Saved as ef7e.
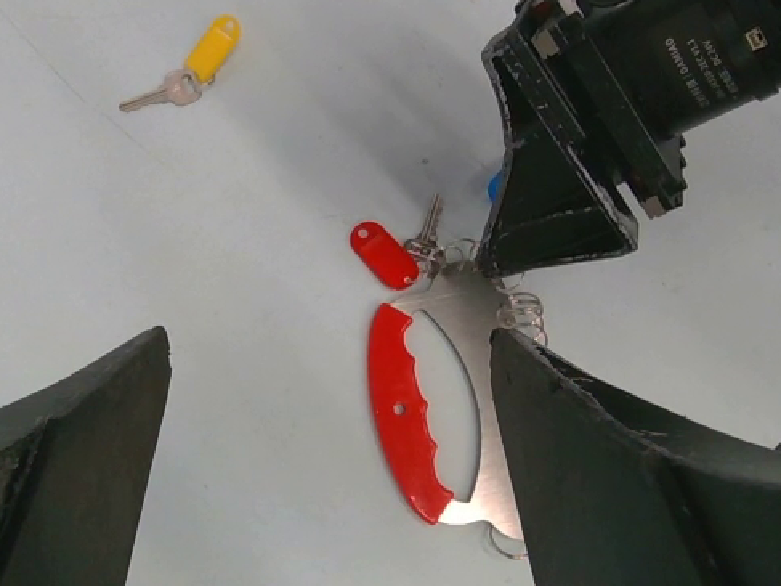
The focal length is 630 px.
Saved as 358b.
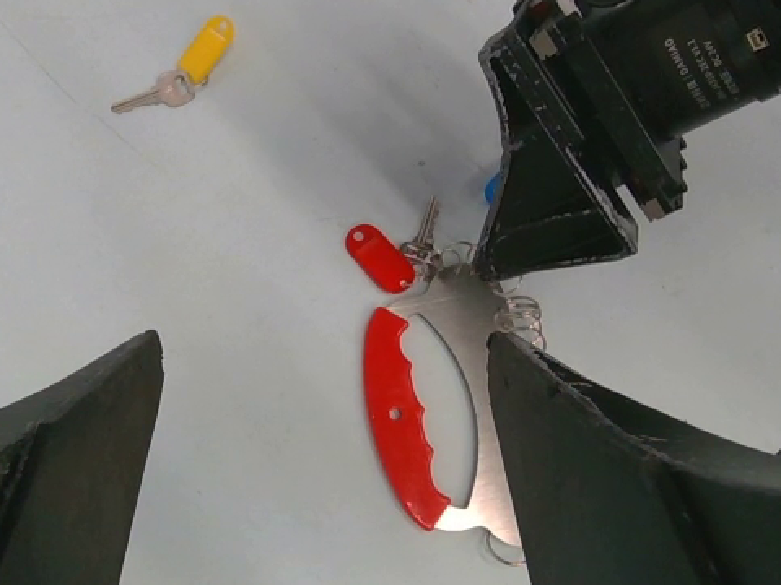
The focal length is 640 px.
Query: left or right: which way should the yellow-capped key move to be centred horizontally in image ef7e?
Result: Right.
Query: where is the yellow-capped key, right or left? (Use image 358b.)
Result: Left.
